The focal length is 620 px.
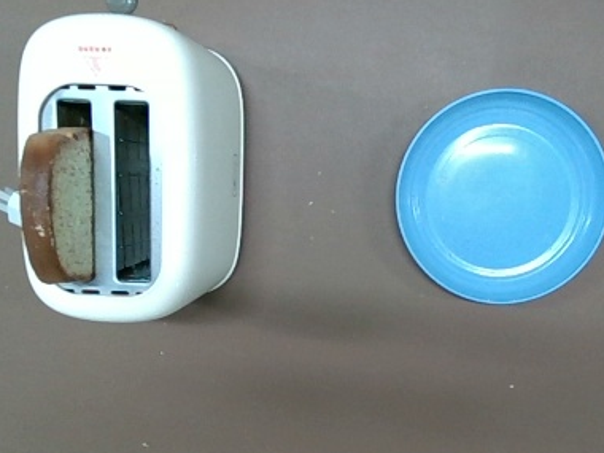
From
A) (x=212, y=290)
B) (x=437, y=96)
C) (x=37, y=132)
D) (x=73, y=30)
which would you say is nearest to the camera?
(x=37, y=132)

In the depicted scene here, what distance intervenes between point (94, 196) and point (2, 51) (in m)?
0.253

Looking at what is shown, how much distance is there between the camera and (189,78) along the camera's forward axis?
450 millimetres

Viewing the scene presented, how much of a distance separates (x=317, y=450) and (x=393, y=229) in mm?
239

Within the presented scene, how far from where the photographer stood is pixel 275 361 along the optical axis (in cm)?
61.7

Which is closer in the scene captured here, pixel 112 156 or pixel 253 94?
pixel 112 156

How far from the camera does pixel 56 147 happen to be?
40.7 centimetres

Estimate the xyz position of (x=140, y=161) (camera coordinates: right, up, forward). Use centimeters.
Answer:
(-12.2, 4.9, 48.6)

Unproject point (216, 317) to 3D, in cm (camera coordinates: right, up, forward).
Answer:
(-8.3, -9.0, 62.0)

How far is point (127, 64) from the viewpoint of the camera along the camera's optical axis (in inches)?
17.41

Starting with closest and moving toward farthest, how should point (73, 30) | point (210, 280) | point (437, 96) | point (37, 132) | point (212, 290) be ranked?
point (37, 132), point (73, 30), point (210, 280), point (437, 96), point (212, 290)

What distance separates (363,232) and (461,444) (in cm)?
23.7

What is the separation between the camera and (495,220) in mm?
569

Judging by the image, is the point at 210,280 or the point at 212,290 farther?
the point at 212,290

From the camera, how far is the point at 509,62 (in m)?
0.563

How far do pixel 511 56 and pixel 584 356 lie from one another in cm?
29.9

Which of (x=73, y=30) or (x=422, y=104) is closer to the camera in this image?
(x=73, y=30)

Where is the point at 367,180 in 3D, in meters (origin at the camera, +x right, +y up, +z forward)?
(0.064, 0.044, 0.589)

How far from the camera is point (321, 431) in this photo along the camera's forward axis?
2.026 feet

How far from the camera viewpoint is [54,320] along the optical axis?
0.640 m

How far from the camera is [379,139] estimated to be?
584 millimetres

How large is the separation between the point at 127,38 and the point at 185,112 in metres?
0.061

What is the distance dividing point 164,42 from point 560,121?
34.7cm
